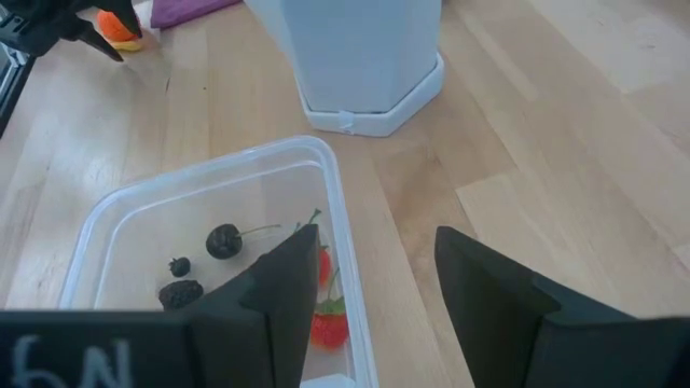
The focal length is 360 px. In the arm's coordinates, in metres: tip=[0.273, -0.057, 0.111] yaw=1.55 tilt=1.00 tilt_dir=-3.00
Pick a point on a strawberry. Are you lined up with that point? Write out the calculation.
Strawberry: pixel (329, 329)
Spot straight below the gripper: (412, 341)
Offset right in the picture ~ -0.044 m
Offset up in the picture ~ 0.005 m
Picture right, in the arm's axes = (cos(yaw), sin(yaw)) = (cos(1.55), sin(1.55)) = (0.021, 1.000)
Picture up, in the arm's axes = (-sin(yaw), cos(yaw)) = (-1.000, 0.021)
Move = offset right * picture right + offset up * picture up = -0.044 * (0.021, 1.000) + 0.005 * (-1.000, 0.021) = (-0.006, -0.044) m
Target = tip + move = (0.273, -0.057) + (-0.006, -0.044) = (0.267, -0.101) m
Length of the move = sqrt((-0.006)**2 + (-0.044)**2) = 0.044 m
Lined up (within 0.02 m)? 0.044 >= 0.02, so no
